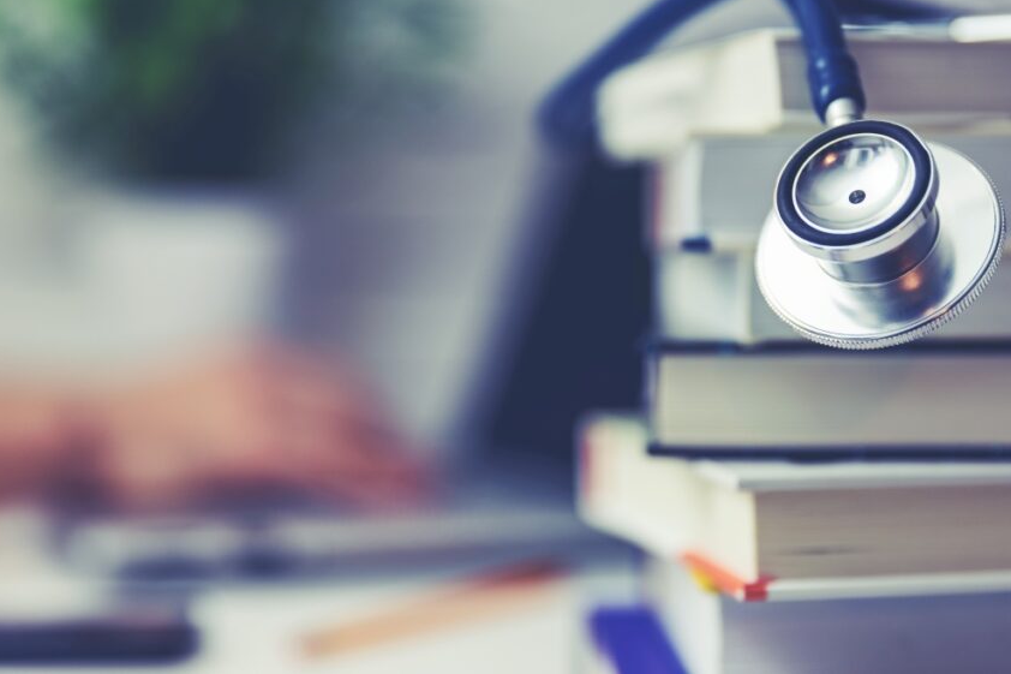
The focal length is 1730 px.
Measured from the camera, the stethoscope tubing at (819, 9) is 0.347 m away.
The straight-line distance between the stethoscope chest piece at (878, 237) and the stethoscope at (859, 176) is 0.017 m.
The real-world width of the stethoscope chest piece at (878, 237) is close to 0.044 m.
